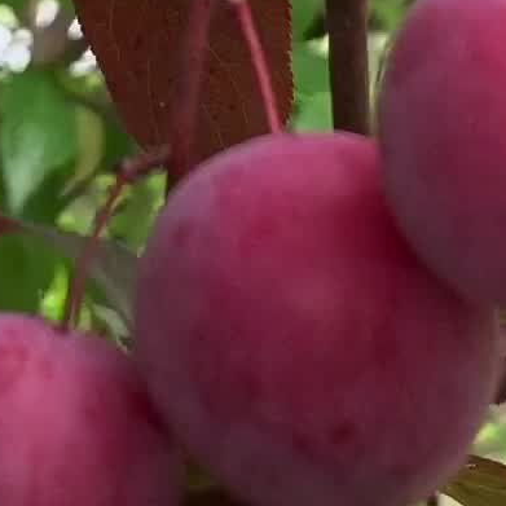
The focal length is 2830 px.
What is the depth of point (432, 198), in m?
0.213
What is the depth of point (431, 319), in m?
0.219
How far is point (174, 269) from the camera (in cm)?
22.0
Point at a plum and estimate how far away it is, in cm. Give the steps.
Pixel: (308, 335)
Endpoints: (209, 159), (405, 502)
Size in the image = √((405 - 209)² + (502 - 159)²) = 395 px
Real size ≈ 3.0 cm
Depth = focal length · real size / size in the image = 2830 · 3.0 / 395 = 21.5 cm
